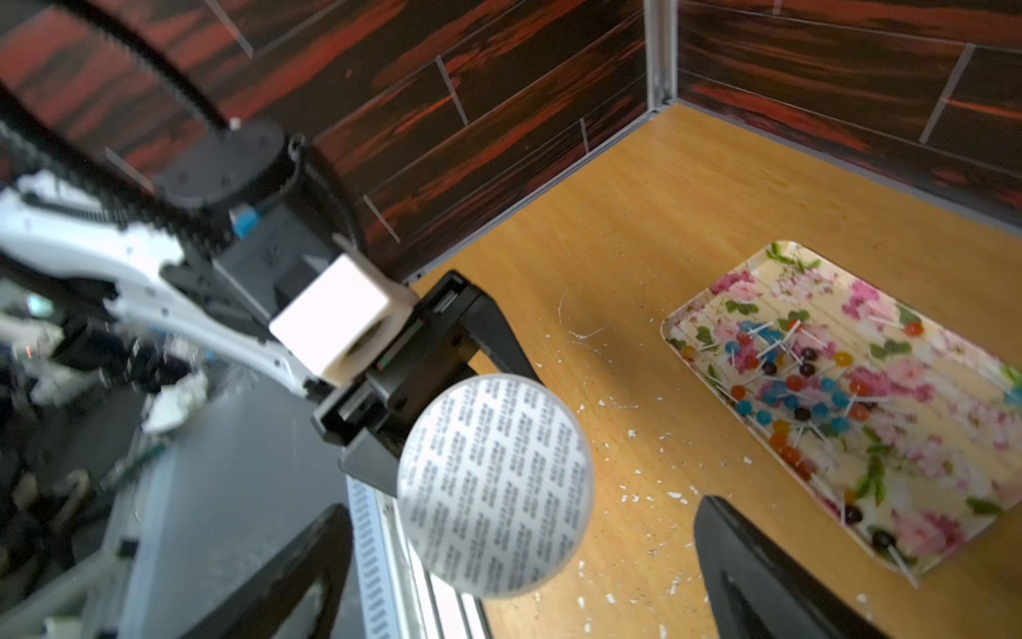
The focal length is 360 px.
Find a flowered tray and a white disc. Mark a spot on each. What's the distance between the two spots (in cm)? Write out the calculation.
Flowered tray: pixel (906, 462), depth ≈ 32.4 cm
White disc: pixel (495, 475), depth ≈ 9.8 cm
Offset in the image plane ≈ 37.0 cm
Depth offset = 32.4 - 9.8 = 22.6 cm
Total distance = sqrt(offset in the image plane^2 + depth offset^2) = sqrt(37.0^2 + 22.6^2) = 43.4 cm
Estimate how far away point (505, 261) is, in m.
0.663
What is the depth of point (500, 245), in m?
0.692
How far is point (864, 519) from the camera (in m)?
0.315
